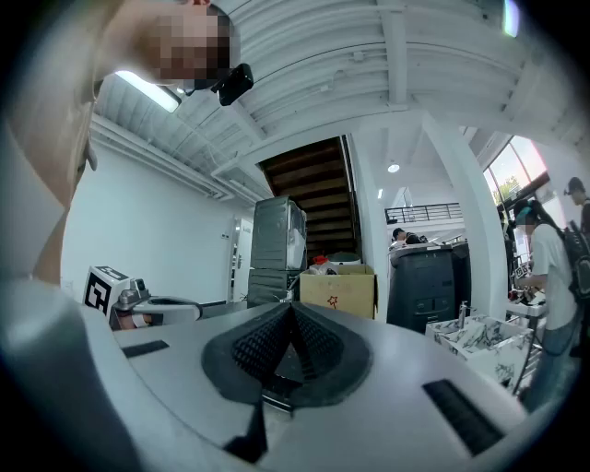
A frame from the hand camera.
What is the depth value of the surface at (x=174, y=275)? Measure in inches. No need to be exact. 79 inches
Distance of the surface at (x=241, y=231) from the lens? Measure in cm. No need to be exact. 330 centimetres
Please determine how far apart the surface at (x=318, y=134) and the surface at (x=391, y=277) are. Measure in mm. 1738 millimetres
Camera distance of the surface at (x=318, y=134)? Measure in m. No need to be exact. 1.42 metres
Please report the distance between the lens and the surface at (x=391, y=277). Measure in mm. 1173 millimetres
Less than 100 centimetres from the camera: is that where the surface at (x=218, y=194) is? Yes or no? no
